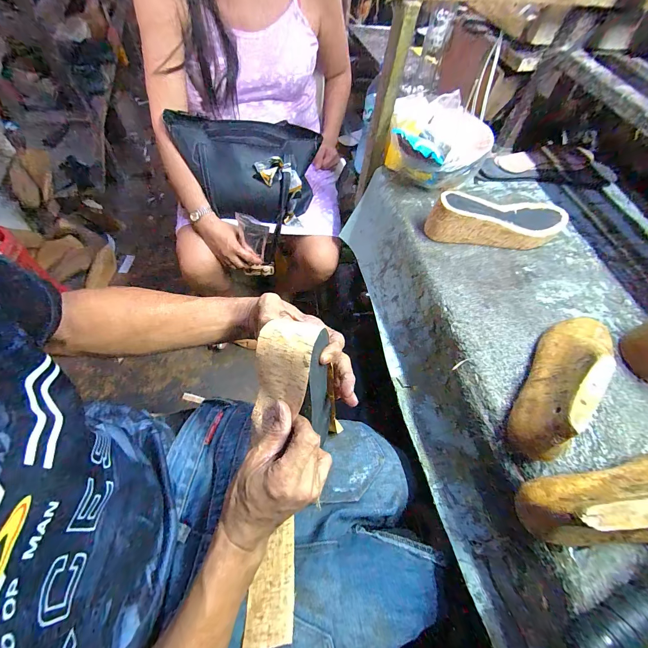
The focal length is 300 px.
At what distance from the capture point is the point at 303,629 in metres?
0.329

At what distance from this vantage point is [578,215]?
55.0 centimetres

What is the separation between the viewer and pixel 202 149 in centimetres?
64.5

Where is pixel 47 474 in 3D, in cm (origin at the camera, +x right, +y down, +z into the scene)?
(-18.7, 10.2, 20.3)

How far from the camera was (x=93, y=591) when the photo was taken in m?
0.244

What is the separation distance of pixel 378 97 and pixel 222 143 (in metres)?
0.561

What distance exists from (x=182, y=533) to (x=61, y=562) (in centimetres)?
13.9

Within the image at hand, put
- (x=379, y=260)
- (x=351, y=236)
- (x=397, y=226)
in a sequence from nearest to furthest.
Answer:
1. (x=397, y=226)
2. (x=379, y=260)
3. (x=351, y=236)

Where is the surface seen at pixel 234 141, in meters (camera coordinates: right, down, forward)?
(-0.187, -0.383, 0.629)

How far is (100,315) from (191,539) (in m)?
0.280

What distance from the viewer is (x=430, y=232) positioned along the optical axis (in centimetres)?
48.3

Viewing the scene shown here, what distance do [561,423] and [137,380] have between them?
1.129m

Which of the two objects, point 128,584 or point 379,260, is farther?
point 379,260

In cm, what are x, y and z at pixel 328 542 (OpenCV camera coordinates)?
(0.5, 28.2, 38.7)

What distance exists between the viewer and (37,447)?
0.200m

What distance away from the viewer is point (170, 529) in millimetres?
332

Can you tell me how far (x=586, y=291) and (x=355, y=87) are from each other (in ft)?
2.809

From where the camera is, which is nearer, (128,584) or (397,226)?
(128,584)

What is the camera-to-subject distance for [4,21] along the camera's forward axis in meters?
1.135

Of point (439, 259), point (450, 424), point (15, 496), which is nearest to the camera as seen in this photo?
point (15, 496)

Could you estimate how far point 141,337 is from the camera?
14.76 inches

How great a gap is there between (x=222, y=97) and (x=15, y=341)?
69.4 cm
